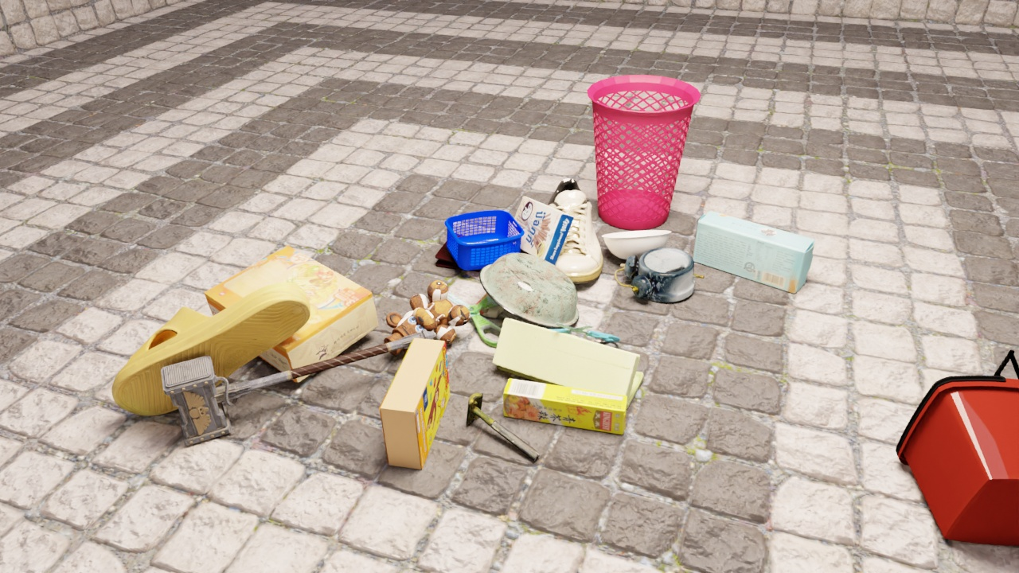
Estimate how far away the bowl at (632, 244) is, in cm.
117.7
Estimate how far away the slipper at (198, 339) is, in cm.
88.7
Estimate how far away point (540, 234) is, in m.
1.157
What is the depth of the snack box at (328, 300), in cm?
101.6
